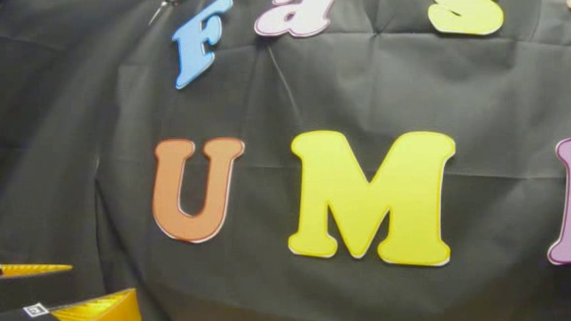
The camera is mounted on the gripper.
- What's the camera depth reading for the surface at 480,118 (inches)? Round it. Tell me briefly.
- Along the camera's viewing axis, the surface at 480,118 is 23 inches out.
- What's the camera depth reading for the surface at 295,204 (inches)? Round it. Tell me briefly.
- Along the camera's viewing axis, the surface at 295,204 is 28 inches out.
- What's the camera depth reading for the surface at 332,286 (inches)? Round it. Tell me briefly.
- Along the camera's viewing axis, the surface at 332,286 is 24 inches out.
